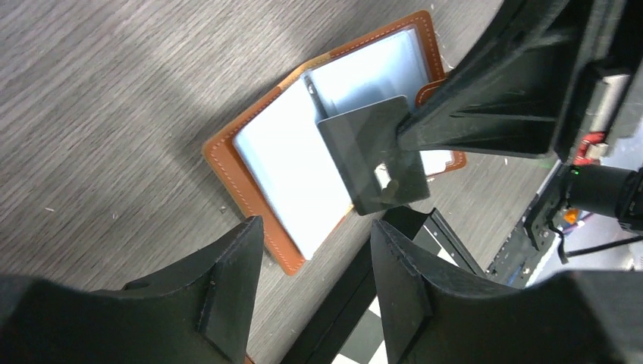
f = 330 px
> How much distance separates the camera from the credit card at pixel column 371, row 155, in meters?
0.21 m
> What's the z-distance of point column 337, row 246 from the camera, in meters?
0.25 m
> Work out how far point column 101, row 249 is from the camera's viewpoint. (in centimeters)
16 cm
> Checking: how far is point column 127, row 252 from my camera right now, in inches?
7 in
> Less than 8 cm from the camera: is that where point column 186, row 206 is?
no
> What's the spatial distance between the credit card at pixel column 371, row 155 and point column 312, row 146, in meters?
0.04 m
